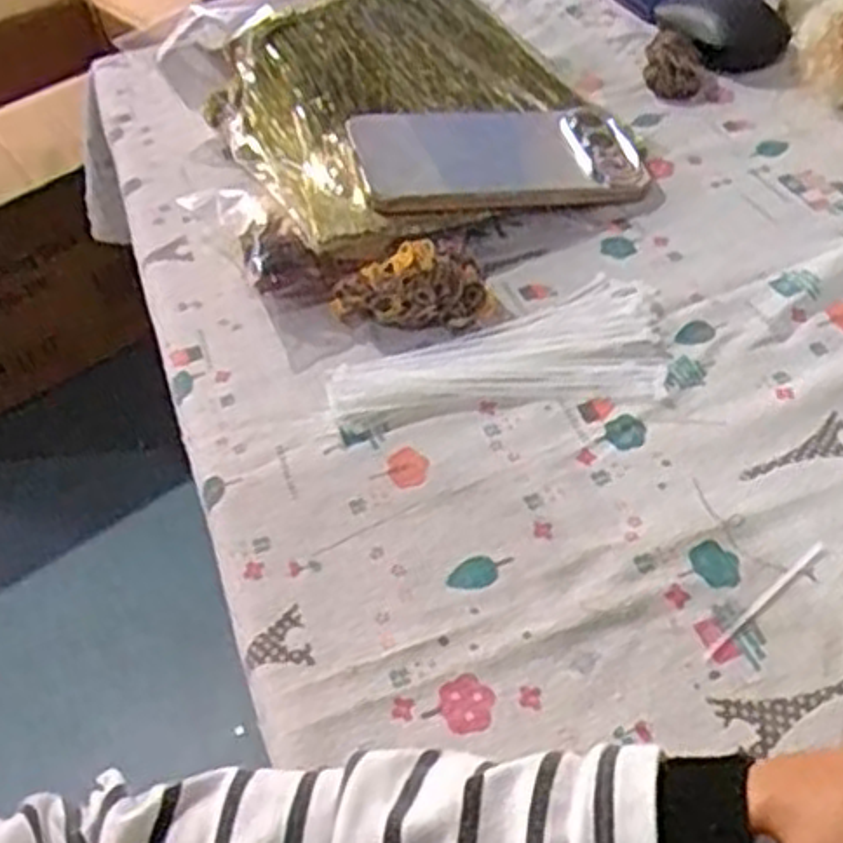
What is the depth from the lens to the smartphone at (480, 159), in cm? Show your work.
Edges: (357, 167), (644, 157)
True size across the line of sight ~ 15.4 cm
Size in the image = sqrt((644 - 357)**2 + (167 - 157)**2) = 287 px
Focal length ~ 1100 px
Depth = focal length * true size / size in the image = 1100 * 15.4 / 287 = 59.0 cm
